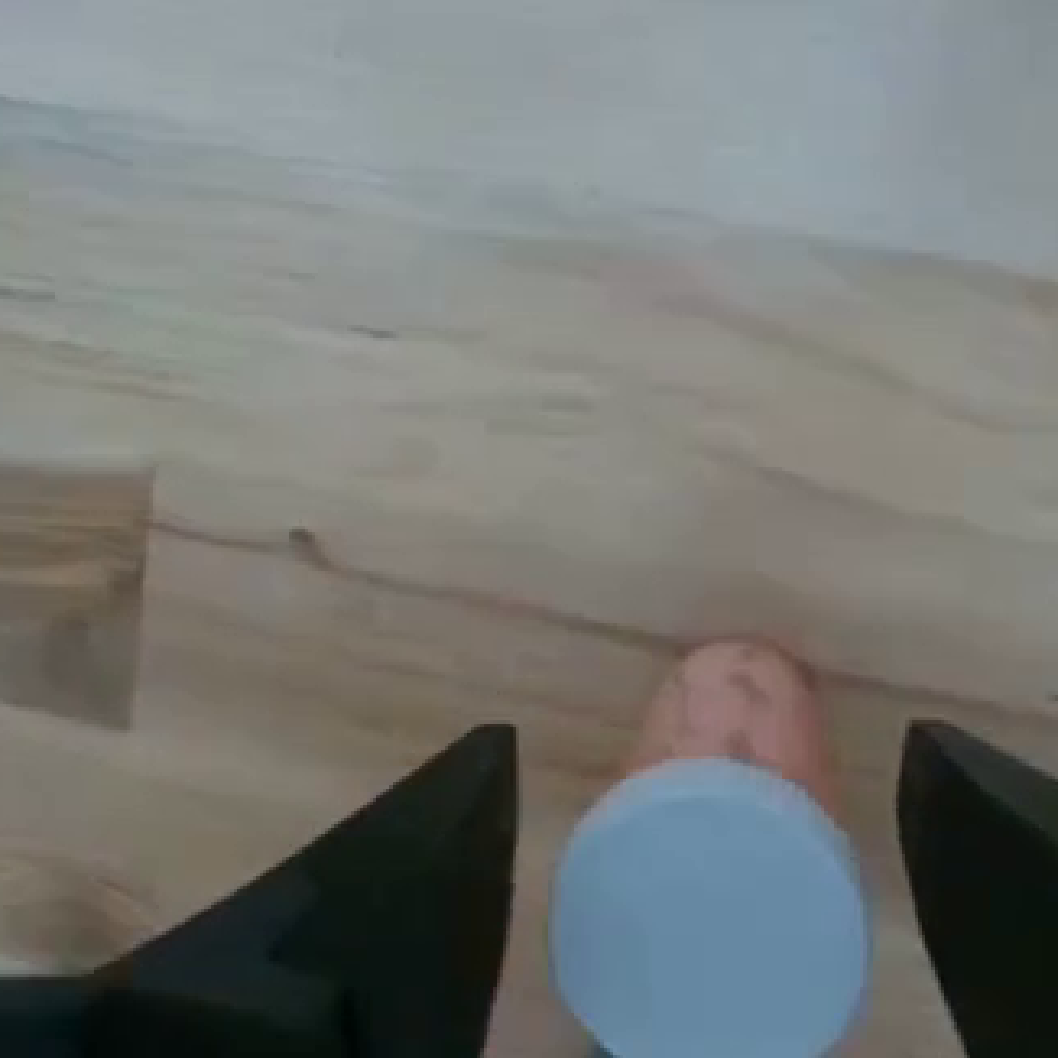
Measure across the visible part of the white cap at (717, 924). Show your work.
Actual span ≈ 2.4 cm
Edges: (550, 924), (868, 924)
Apparent span = 868 − 550 = 318 px
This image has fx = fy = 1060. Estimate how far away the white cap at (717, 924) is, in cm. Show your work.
Distance = focal length × actual span ÷ apparent span = 1060 × 2.4 ÷ 318 = 8.0 cm
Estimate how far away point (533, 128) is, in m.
0.131
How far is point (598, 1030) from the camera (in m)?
0.083
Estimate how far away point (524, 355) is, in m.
0.136
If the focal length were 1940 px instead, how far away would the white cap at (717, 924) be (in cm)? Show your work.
Distance = focal length × actual span ÷ apparent span = 1940 × 2.4 ÷ 318 = 14.6 cm
